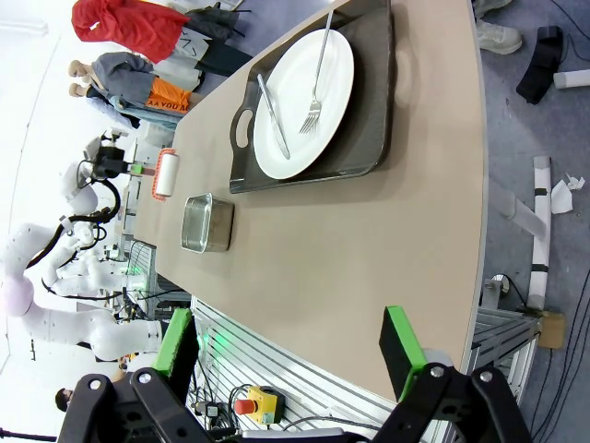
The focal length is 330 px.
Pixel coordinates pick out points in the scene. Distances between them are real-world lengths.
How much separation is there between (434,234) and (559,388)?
3.186ft

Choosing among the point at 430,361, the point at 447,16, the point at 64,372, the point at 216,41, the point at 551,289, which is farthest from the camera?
the point at 64,372

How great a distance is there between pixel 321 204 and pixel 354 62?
0.703 ft

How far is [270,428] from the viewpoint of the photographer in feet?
2.277

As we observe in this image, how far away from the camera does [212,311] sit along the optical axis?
42.00 inches

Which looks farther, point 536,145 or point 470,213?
point 536,145

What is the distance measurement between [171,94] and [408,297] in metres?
3.345

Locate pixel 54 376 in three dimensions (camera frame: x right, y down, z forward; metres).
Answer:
(-2.743, 1.683, 2.821)

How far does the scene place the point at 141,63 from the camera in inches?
98.81

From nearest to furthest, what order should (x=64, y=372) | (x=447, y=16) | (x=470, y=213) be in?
1. (x=470, y=213)
2. (x=447, y=16)
3. (x=64, y=372)

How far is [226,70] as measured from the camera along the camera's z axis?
7.348 feet

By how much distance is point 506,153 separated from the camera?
3.348 feet

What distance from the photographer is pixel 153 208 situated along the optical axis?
2.405m

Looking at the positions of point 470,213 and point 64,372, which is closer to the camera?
point 470,213

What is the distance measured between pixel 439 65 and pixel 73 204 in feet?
3.187

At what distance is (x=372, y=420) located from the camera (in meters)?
0.499

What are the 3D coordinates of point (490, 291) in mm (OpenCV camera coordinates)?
(660, 214, 986)

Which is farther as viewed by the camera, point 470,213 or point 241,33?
point 241,33

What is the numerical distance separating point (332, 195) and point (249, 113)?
360 millimetres

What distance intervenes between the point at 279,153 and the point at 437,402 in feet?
1.657

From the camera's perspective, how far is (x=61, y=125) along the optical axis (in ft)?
12.030

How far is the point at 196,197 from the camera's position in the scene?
0.738 meters

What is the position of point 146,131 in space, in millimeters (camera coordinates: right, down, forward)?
(-2168, -1394, 4366)
